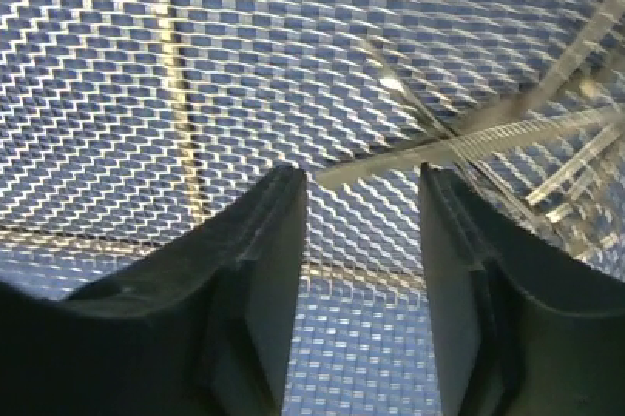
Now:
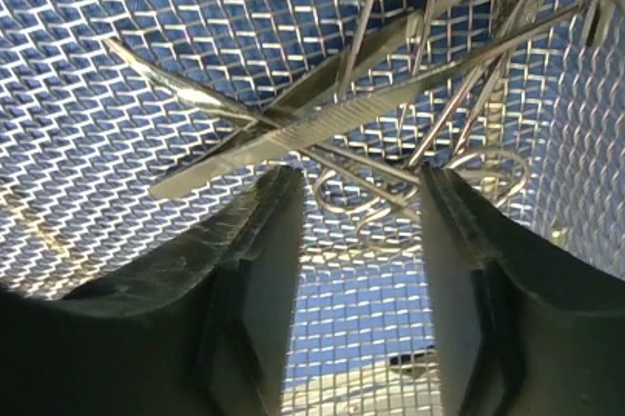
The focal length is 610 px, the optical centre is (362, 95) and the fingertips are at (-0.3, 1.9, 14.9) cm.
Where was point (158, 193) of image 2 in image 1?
[321, 179]
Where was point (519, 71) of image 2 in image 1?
out of view
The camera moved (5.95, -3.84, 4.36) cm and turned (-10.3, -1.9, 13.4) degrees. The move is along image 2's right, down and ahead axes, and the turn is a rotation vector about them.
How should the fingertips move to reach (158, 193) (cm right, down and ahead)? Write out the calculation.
Same point in image 1: (321, 179)
Lens distortion: small
Corrected for the turn = (321, 179) rotated by (10.3, 1.9, -13.4) degrees = (349, 75)
Shift in x = 349 - 158 = 191 px
Pixels from centre = 349 - 362 = -13 px
Depth = (focal length × move right - pixels from centre × move ahead) / shift = (610 × 5.95 - (-13) × 4.36) / 191 = (3629.5 - (-56.68)) / 191 = 3686.18 / 191 = 19.3 cm
Right of the camera = (x - centre x) × depth / focal length = (158 - 362) × 19.3 / 610 = -6.5 cm
Down from the camera = (y - centre y) × depth / focal length = (193 - 95) × 19.3 / 610 = 3.1 cm
From the fingertips = (right, down, depth) - fingertips = (-6.5, 3.1, 19.3) - (-0.3, 1.9, 14.9) = (-6.2, 1.2, 4.4) cm
If I closed now, would that point be between the fingertips? no
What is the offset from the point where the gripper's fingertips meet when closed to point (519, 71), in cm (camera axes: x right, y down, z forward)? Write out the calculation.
Same point in image 1: out of view, so can't triangulate
Depth by eye ≈ 15.6 cm
Right of the camera = (x - centre x) × depth / focal length = (519 - 362) × 15.6 / 610 = 4.0 cm
Down from the camera = (y - centre y) × depth / focal length = (71 - 95) × 15.6 / 610 = -0.6 cm
From the fingertips = (right, down, depth) - fingertips = (4.0, -0.6, 15.6) - (-0.3, 1.9, 14.9) = (4.3, -2.5, 0.7) cm
If I closed now, would that point be between the fingertips? no
